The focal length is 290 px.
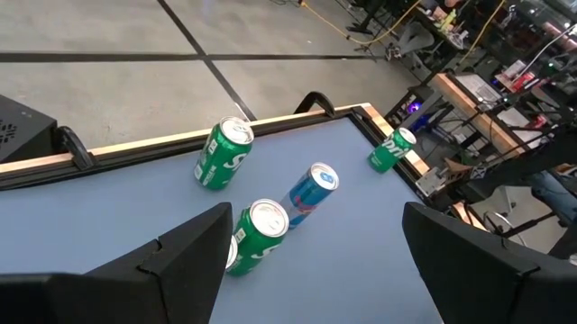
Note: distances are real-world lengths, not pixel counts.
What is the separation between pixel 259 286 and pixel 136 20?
2.15 m

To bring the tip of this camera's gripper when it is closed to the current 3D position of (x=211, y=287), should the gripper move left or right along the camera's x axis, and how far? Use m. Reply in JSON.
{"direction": "left", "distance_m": 0.034}

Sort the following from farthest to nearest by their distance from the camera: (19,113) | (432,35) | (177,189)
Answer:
(432,35), (19,113), (177,189)

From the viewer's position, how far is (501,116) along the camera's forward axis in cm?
176.5

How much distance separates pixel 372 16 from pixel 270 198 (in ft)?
13.94

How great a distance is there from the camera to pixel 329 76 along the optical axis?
2849 millimetres

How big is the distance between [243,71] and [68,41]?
105.7 centimetres

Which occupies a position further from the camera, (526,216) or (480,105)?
(526,216)

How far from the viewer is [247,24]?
2.67 metres

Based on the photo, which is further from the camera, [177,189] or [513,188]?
[513,188]

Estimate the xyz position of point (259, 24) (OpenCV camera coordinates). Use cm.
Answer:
(-31.0, -133.9, 278.0)

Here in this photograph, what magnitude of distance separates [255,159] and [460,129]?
2.73m

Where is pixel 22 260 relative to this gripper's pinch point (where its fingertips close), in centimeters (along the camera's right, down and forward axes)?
(-31.3, 8.9, 21.5)

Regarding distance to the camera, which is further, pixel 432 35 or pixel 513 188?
pixel 432 35

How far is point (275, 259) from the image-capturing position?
0.49m

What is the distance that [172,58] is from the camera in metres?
1.90

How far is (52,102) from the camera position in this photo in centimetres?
131.0

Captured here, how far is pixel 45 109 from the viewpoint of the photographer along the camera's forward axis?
1.27 metres

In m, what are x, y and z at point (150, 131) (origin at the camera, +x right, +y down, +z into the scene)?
(-0.719, -0.165, 1.476)

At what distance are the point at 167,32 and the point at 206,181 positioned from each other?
1.96 m

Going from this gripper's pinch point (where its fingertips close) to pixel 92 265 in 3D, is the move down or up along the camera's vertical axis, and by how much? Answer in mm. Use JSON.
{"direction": "down", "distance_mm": 107}

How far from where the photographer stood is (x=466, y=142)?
266.4 centimetres

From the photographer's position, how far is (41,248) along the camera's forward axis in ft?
1.12

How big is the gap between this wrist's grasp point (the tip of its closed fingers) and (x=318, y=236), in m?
0.47

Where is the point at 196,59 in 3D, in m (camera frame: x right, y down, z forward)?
(-0.657, -0.727, 2.017)

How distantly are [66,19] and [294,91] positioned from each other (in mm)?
1510

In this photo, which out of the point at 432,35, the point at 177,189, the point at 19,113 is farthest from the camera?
the point at 432,35
